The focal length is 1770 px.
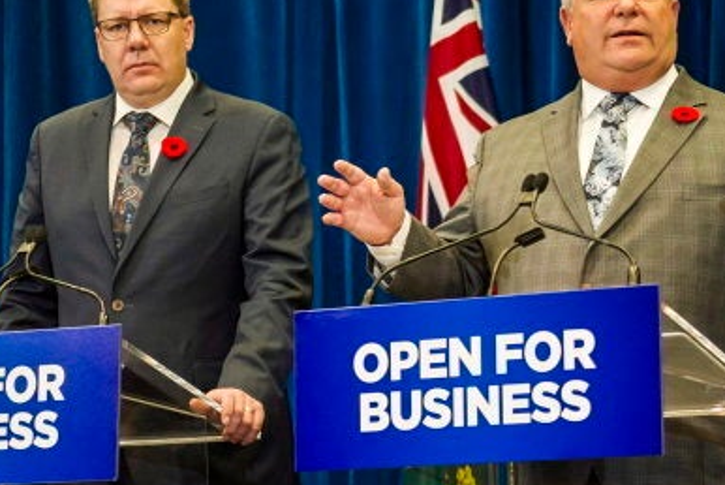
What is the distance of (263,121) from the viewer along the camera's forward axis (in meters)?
3.66

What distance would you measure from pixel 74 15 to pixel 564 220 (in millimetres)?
2714

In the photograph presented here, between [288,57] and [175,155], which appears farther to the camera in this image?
[288,57]

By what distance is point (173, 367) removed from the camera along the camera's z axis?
338 centimetres

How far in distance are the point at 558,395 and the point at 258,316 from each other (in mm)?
1129

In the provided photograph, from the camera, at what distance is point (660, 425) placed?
2234 millimetres

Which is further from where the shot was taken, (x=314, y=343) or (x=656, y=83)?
(x=656, y=83)

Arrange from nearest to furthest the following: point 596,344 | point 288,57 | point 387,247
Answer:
point 596,344 < point 387,247 < point 288,57

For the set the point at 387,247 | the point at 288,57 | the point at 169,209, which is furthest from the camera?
the point at 288,57

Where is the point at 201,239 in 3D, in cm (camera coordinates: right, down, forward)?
(-32, -1, 350)

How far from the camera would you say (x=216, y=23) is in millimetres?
5280

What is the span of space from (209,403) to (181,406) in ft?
0.18

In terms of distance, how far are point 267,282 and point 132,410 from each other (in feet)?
2.44

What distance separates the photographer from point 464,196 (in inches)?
134

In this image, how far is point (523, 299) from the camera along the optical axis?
7.71 ft

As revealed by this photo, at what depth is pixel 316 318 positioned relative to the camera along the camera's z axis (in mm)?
2465

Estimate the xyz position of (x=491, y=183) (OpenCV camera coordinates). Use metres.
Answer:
(0.24, -0.11, 3.30)

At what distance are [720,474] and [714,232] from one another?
798mm

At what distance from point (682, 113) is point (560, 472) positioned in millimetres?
1073

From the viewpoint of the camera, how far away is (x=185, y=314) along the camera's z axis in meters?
3.43

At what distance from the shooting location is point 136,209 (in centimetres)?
354

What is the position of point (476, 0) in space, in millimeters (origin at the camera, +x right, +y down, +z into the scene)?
(304, -646, 4727)

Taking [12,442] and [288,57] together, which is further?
[288,57]
